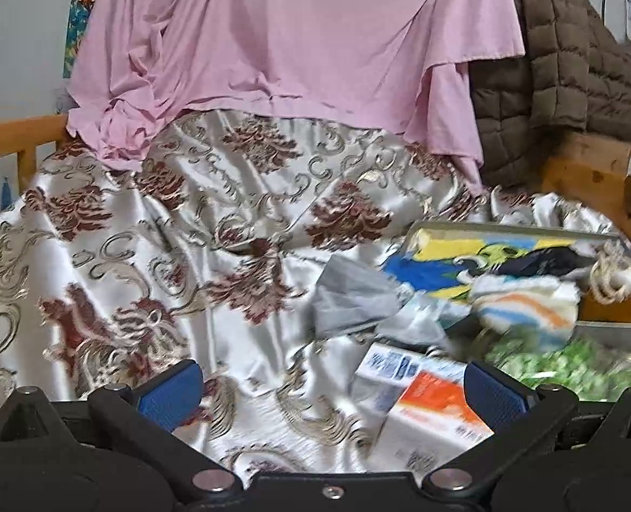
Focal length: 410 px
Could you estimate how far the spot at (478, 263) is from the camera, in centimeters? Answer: 57
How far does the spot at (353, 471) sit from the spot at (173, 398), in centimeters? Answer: 17
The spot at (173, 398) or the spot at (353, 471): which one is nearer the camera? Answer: spot at (173, 398)
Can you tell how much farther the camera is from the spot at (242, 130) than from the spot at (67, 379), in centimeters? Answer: 60
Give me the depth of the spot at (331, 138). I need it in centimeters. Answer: 83
